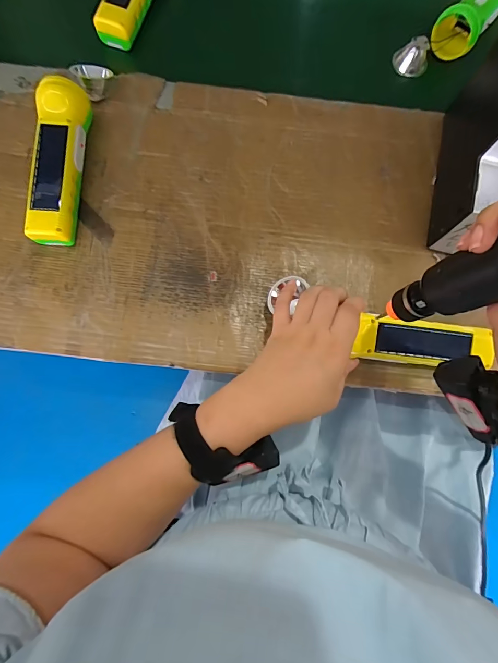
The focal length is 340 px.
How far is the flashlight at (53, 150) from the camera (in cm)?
35.6
